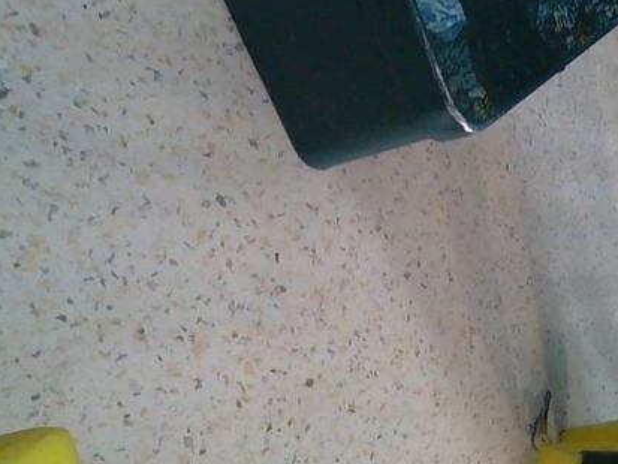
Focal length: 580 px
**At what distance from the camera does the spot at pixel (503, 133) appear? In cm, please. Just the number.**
32.7

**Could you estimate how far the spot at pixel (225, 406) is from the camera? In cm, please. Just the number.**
19.3

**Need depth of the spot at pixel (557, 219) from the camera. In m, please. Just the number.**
0.356

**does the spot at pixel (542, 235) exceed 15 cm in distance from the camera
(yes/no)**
yes

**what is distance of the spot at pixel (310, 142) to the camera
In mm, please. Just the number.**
218

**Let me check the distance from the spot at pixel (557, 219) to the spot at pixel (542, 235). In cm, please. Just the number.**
2.4

